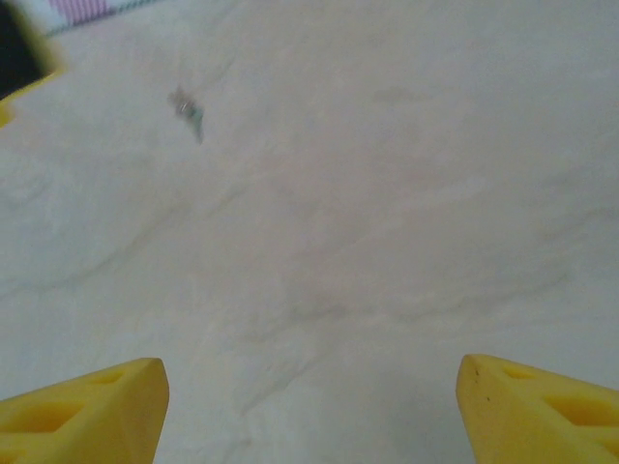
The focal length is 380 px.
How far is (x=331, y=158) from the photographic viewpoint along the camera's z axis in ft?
0.89

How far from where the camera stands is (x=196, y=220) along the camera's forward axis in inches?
12.03

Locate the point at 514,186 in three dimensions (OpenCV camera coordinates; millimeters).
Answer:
(119, -27, 215)

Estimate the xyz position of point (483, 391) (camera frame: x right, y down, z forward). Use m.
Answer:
(0.038, 0.034, 0.081)

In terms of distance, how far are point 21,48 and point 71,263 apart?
0.23 m

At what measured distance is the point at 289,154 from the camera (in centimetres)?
28.9

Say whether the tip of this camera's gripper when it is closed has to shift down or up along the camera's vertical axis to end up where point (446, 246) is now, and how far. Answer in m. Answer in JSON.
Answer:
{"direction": "up", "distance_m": 0.027}

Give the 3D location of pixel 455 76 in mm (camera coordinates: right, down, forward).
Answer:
(101, -105, 253)

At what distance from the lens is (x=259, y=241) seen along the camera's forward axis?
0.27m

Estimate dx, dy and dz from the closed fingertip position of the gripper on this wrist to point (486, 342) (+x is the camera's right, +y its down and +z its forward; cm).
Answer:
(9.2, 2.2, 10.3)

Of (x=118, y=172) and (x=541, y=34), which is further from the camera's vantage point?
(x=118, y=172)

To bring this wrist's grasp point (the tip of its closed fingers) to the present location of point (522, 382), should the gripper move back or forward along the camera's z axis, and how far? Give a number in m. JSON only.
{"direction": "back", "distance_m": 0.019}

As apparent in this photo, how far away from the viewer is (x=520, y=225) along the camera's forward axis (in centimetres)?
20.7

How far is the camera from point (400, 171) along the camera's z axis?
9.72 inches

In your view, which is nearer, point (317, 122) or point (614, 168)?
point (614, 168)

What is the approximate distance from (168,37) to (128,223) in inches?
8.57

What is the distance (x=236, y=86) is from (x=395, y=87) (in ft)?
0.48

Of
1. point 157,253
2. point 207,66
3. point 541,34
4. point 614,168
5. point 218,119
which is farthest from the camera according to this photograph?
point 207,66

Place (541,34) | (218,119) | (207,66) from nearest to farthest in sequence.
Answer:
(541,34)
(218,119)
(207,66)

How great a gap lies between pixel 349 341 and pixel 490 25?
0.754 feet

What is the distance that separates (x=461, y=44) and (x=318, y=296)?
0.647 feet

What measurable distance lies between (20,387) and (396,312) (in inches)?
12.91

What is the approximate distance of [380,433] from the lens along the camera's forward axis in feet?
0.66

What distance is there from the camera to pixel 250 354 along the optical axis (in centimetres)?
24.8

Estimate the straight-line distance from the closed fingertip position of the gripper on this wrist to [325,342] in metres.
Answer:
0.14

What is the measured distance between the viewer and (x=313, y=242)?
256 mm
